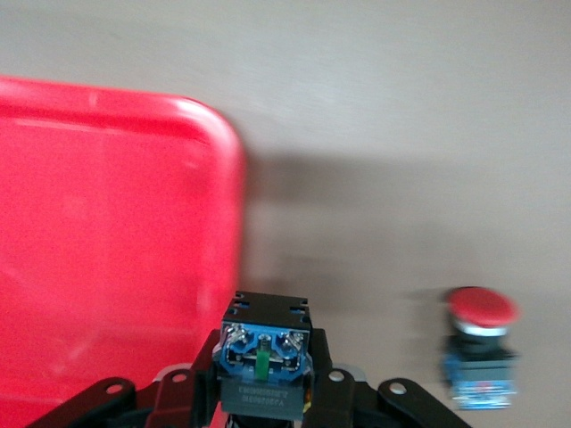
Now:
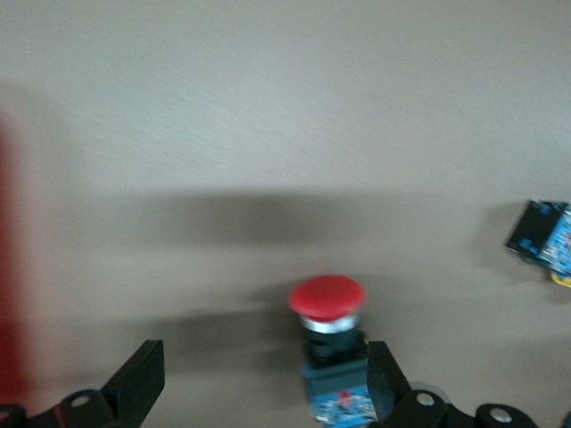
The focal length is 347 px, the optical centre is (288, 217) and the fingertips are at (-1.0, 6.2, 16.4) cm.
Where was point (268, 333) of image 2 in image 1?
[416, 325]
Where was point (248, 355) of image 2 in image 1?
[397, 339]
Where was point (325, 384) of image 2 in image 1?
[469, 374]
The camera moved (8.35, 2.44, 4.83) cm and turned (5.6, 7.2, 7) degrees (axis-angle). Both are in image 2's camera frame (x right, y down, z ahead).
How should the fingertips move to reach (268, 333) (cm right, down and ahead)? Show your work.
In image 1: (416, 325)
Lens distortion: small
Corrected for the turn = (416, 325) rotated by (-5.6, -7.2, -7) degrees = (386, 344)
Shift in x = 386 - 268 = 118 px
Pixels from centre = 386 - 288 = 98 px
Depth = (focal length * move right - pixels from centre * move ahead) / shift = (347 * 8.35 - 98 * 4.83) / 118 = (2897.45 - 473.34) / 118 = 2424.11 / 118 = 20.5 cm
Right of the camera = (x - centre x) * depth / focal length = (268 - 288) * 20.5 / 347 = -1.2 cm
Down from the camera = (y - centre y) * depth / focal length = (333 - 217) * 20.5 / 347 = 6.9 cm
Offset = (right, down, depth) - fingertips = (-1.2, 6.9, 20.5) - (-1.0, 6.2, 16.4) = (-0.2, 0.7, 4.1) cm
Between the fingers? no
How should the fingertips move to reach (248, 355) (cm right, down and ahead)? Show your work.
In image 1: (397, 339)
Lens distortion: small
Corrected for the turn = (397, 339) rotated by (-5.6, -7.2, -7) degrees = (370, 362)
Shift in x = 370 - 248 = 122 px
Pixels from centre = 370 - 288 = 82 px
Depth = (focal length * move right - pixels from centre * move ahead) / shift = (347 * 8.35 - 82 * 4.83) / 122 = (2897.45 - 396.06) / 122 = 2501.39 / 122 = 20.5 cm
Right of the camera = (x - centre x) * depth / focal length = (248 - 288) * 20.5 / 347 = -2.4 cm
Down from the camera = (y - centre y) * depth / focal length = (355 - 217) * 20.5 / 347 = 8.2 cm
Offset = (right, down, depth) - fingertips = (-2.4, 8.2, 20.5) - (-1.0, 6.2, 16.4) = (-1.4, 2.0, 4.1) cm
Between the fingers? no
